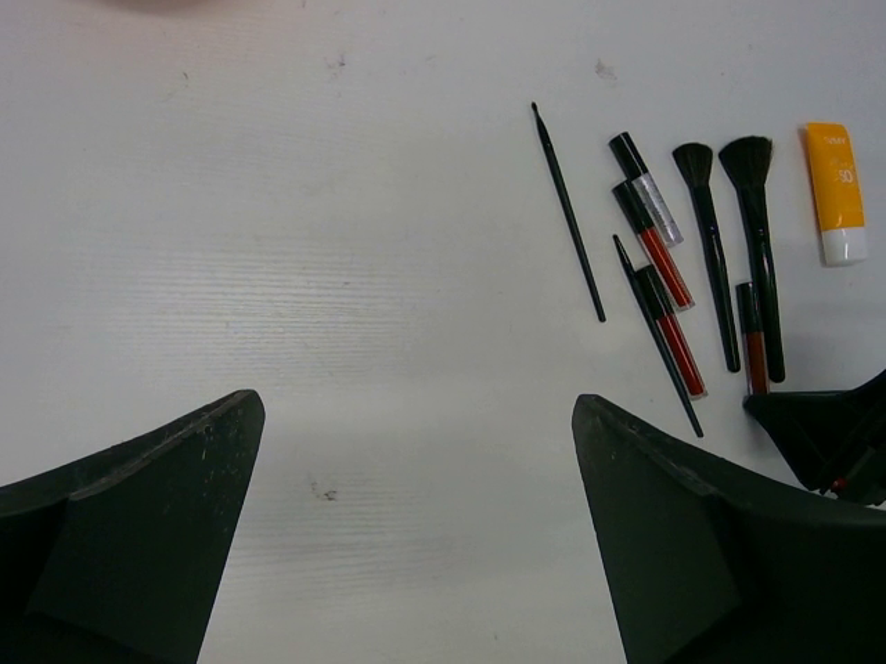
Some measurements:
- Tallying items from right to left across the image, does the orange-white tube get tallied before the black cap at (629,158)?
- yes
- From the camera's view, which side of the black cap at (629,158) faces away from the orange-white tube, right or left, so a sideways reach there won't hit the orange-white tube?
- left
